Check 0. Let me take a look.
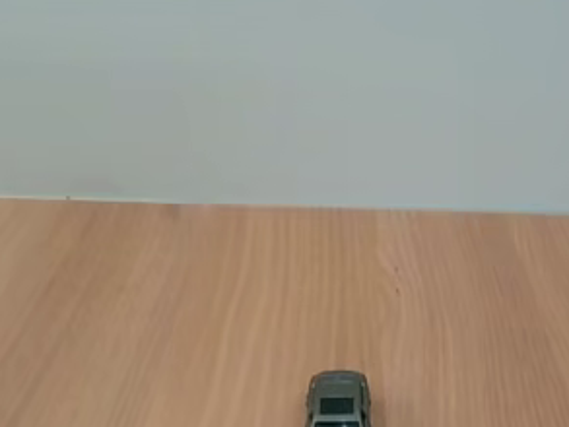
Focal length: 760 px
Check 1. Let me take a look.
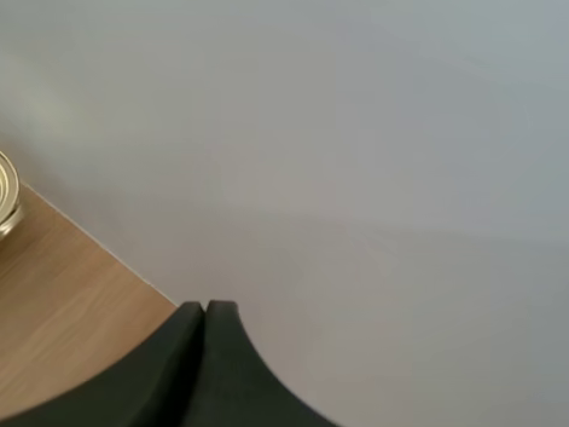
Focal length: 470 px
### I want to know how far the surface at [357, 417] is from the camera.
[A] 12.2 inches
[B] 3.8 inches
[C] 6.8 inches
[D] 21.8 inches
[D]

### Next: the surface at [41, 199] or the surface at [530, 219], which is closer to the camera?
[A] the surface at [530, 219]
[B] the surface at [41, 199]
[A]

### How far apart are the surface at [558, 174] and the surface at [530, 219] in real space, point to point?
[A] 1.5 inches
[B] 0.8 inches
[A]

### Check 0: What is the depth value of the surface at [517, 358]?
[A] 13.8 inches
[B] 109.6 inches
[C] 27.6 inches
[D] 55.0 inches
[A]

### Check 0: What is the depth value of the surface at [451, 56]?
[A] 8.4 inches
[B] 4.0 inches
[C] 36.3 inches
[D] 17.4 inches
[D]

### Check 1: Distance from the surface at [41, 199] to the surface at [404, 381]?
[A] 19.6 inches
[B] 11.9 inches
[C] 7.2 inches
[A]

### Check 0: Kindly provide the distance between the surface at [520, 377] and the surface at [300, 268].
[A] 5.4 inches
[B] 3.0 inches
[A]

